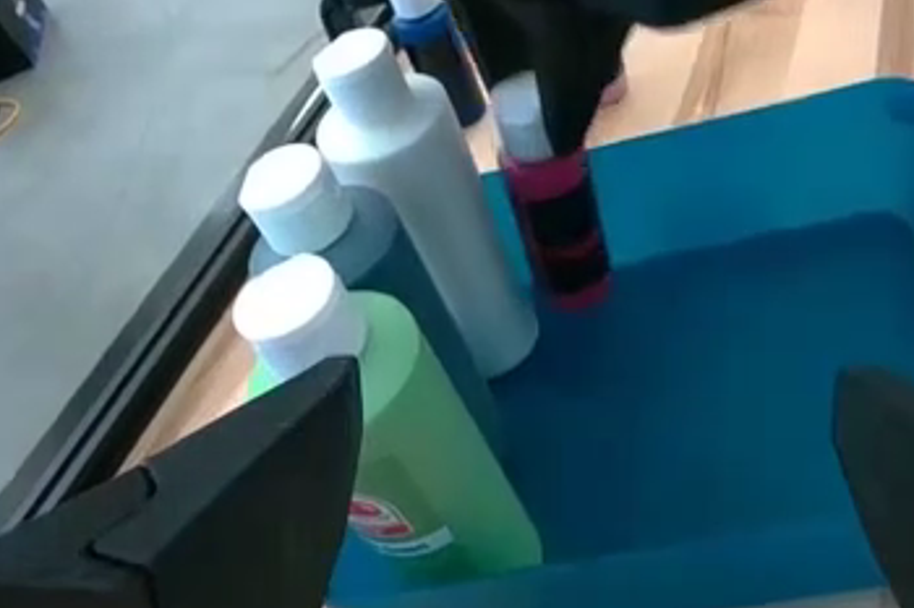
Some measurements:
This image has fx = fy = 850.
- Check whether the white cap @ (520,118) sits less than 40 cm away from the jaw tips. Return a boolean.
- True
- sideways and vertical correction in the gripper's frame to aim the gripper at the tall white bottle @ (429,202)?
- Left by 4.4 cm, then down by 3.3 cm.
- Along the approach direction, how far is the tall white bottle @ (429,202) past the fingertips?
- 19.4 cm.
